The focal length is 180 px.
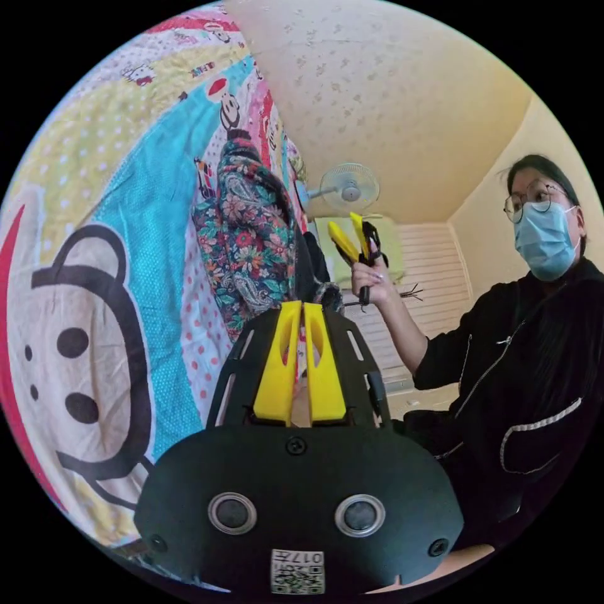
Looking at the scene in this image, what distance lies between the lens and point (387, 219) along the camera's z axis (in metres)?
2.22

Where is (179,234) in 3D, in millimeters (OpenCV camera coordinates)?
(-145, -86, 164)

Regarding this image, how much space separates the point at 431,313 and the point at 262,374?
289.3 centimetres

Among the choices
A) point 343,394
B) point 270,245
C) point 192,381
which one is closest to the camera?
point 343,394

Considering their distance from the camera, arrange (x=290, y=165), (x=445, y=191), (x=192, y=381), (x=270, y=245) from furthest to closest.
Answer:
1. (x=445, y=191)
2. (x=290, y=165)
3. (x=270, y=245)
4. (x=192, y=381)

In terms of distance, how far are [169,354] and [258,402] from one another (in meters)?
0.13

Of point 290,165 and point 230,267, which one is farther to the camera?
point 290,165

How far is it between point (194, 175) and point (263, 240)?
15.8 cm

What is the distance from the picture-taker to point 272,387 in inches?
2.77

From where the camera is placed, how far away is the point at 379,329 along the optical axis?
2.27 m

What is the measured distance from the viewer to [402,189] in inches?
65.72

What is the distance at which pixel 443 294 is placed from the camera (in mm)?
2228

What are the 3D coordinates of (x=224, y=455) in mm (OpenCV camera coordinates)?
(-25, 46, 41)

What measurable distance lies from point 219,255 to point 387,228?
102.03 inches

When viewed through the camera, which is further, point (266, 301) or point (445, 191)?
point (445, 191)

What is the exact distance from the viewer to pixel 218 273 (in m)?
0.22

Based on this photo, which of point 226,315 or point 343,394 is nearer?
point 343,394

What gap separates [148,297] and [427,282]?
297.7 cm

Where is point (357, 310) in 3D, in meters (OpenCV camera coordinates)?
(0.702, 0.025, 2.282)

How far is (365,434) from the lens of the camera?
49 millimetres

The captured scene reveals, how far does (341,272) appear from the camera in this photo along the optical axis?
2.08 meters

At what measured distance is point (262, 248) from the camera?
0.21 metres

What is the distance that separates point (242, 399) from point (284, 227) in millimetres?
196
